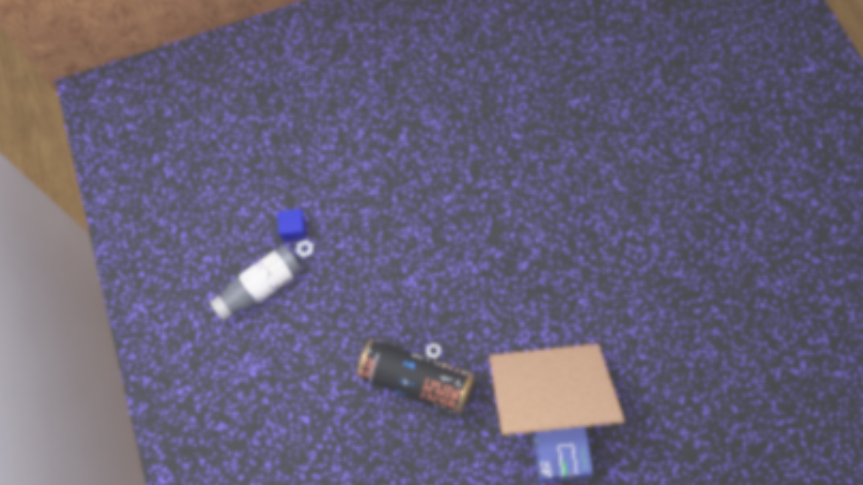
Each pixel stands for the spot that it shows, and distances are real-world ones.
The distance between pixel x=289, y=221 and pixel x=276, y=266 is 0.067 m.
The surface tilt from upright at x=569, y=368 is 54°.
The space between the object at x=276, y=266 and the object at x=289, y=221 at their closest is 0.014 m.
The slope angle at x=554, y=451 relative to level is 0°.
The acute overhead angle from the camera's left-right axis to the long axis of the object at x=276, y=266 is 37°.
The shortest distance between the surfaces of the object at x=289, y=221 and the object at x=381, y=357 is 0.174 m.
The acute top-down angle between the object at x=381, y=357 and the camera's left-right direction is 20°.
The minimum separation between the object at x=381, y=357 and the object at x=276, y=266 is 0.134 m.
